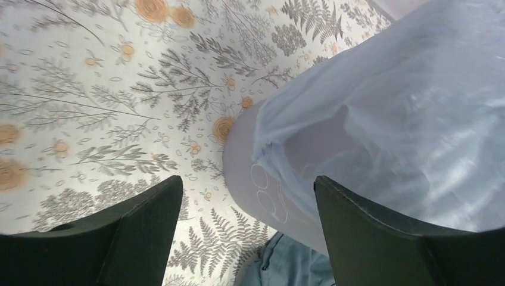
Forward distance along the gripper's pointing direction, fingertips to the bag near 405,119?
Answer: 0.8cm
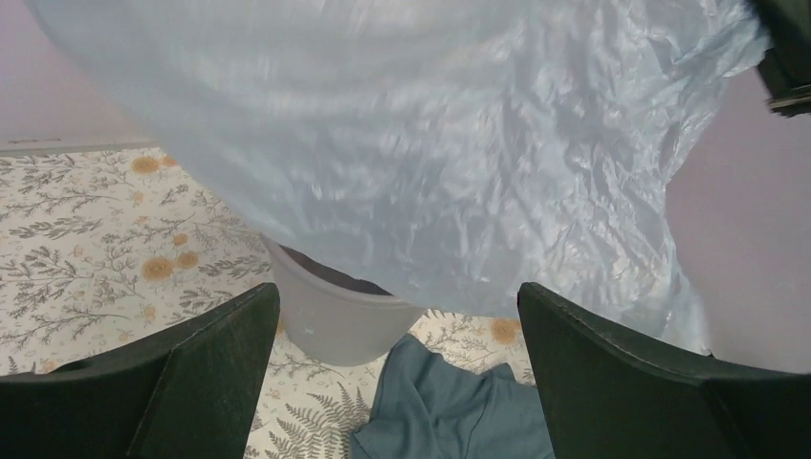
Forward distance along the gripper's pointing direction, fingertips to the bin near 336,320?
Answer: 11.4cm
